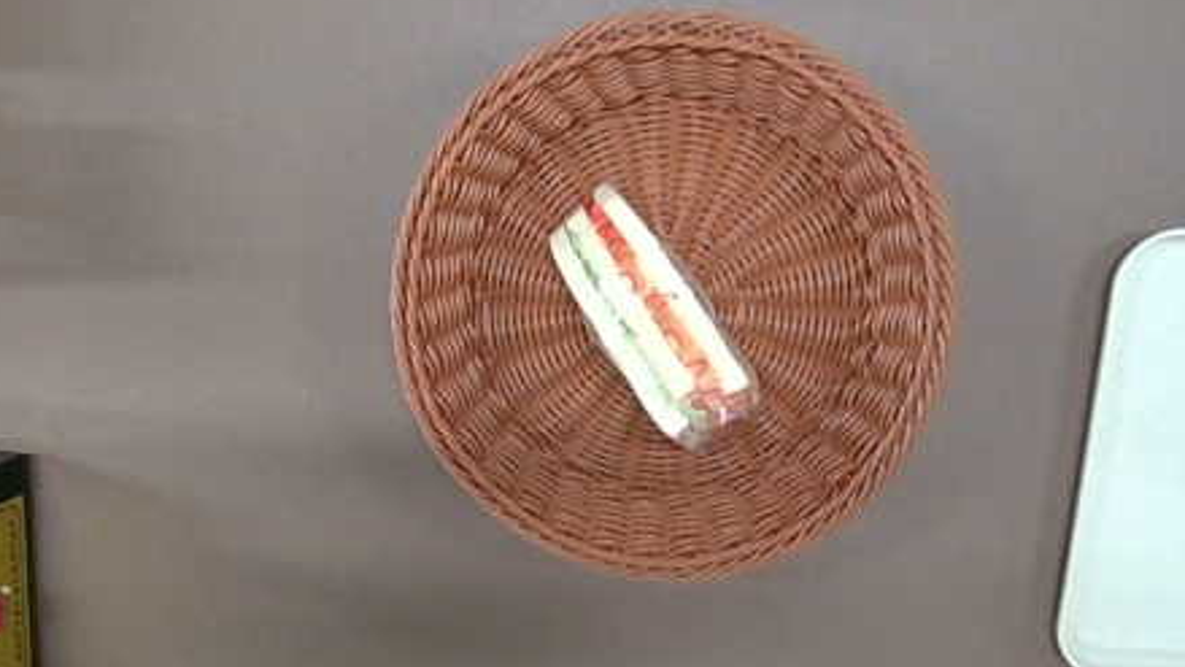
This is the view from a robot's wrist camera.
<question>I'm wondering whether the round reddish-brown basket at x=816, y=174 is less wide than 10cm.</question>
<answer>No</answer>
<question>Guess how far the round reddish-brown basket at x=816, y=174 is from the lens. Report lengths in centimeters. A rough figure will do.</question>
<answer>About 57cm.</answer>
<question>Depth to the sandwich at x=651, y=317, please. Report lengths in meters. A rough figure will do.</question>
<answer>The depth is 0.51m.</answer>
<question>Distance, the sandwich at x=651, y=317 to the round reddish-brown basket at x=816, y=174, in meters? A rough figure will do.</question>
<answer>It's about 0.14m.</answer>
